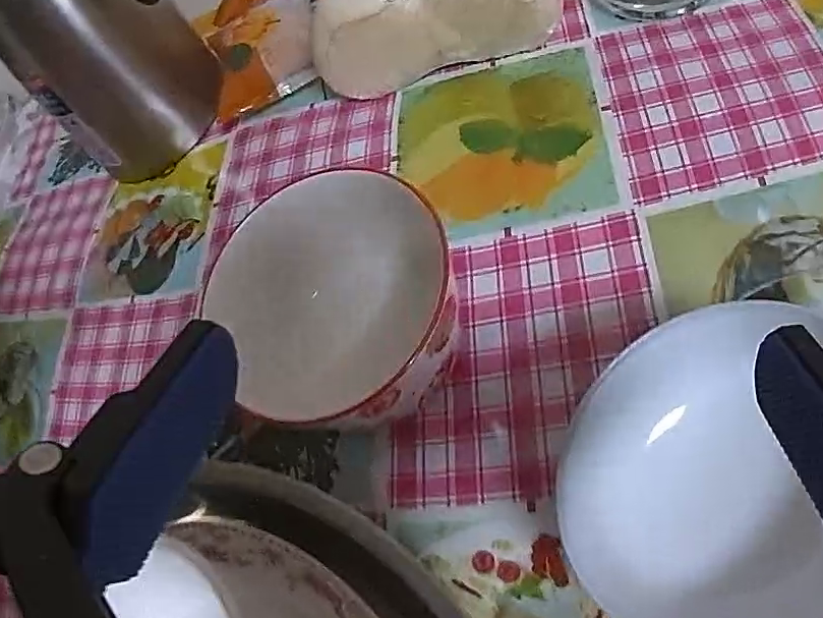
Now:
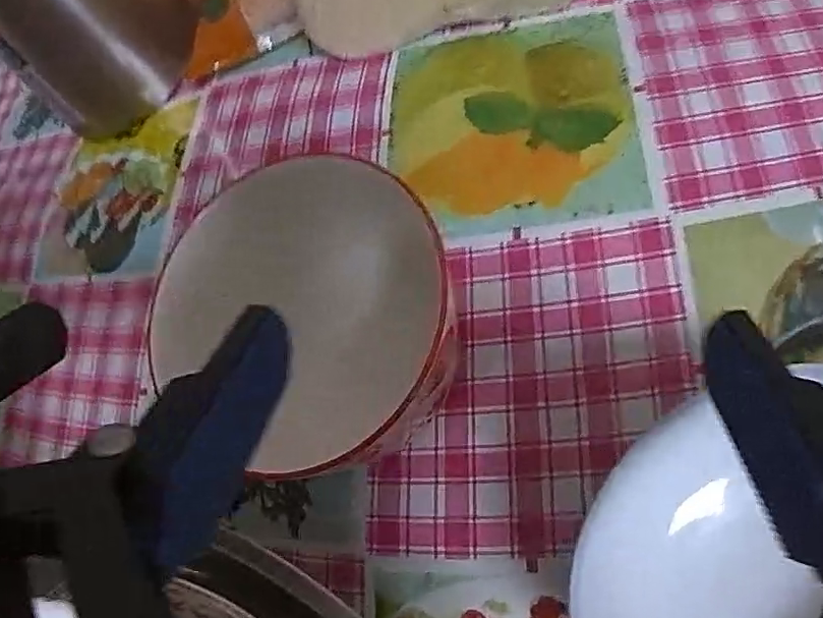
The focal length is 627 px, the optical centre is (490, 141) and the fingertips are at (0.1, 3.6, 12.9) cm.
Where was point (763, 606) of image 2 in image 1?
[740, 524]
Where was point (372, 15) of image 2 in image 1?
[378, 61]
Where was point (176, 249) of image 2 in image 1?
[214, 267]
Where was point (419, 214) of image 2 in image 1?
[424, 209]
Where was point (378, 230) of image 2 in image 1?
[392, 229]
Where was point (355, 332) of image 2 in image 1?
[375, 313]
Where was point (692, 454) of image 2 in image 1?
[653, 384]
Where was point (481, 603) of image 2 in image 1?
[489, 543]
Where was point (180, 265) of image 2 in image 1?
[218, 280]
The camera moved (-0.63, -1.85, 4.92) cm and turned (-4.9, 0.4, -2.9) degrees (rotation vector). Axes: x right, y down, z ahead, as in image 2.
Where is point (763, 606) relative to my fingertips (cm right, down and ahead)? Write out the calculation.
Same point in image 1: (740, 524)
Lens distortion: too large to triangulate
Depth by eye ≈ 13.7 cm
Right of the camera ≈ 8.3 cm
Down from the camera ≈ 14.0 cm
From the fingertips = (right, down, depth) − fingertips = (8.3, 14.0, 13.7) − (0.1, 3.6, 12.9) = (8.2, 10.4, 0.8) cm
Would the fingertips close on that exact spot? no
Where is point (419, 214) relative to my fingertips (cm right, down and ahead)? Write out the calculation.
Same point in image 1: (424, 209)
Lens distortion: small
Corrected for the turn = (424, 209) rotated by (4.9, -0.4, 2.9) degrees = (418, 152)
Shift in y = 152 − 214 = -62 px
Pixels from centre = 152 − 141 = 11 px
Depth = (focal length × move down − pixels from centre × move ahead) / shift = (627 × (-1.85) − 11 × 4.92) / (-62) = (-1159.95 − 54.12) / (-62) = -1214.07 / (-62) = 19.6 cm
Right of the camera = (x − centre x) × depth / focal length = (419 − 490) × 19.6 / 627 = -2.2 cm
Down from the camera = (y − centre y) × depth / focal length = (214 − 141) × 19.6 / 627 = 2.3 cm
From the fingertips = (right, down, depth) − fingertips = (-2.2, 2.3, 19.6) − (0.1, 3.6, 12.9) = (-2.3, -1.3, 6.7) cm
Would the fingertips close on that exact spot? no
